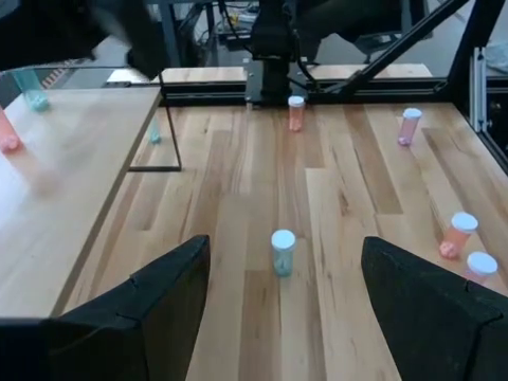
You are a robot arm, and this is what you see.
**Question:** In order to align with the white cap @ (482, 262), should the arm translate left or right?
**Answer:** right

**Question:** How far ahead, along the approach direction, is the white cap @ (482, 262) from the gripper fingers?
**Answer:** about 0.207 m

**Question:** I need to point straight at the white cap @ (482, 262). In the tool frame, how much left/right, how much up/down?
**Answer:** right by 0.214 m, down by 0.130 m

